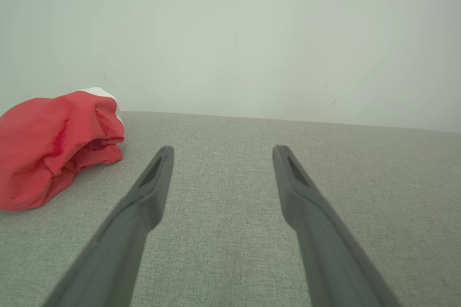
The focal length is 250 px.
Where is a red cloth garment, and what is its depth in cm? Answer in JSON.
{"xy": [55, 135], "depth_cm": 26.2}
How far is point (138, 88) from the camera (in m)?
0.630
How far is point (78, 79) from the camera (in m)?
0.624
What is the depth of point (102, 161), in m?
0.312
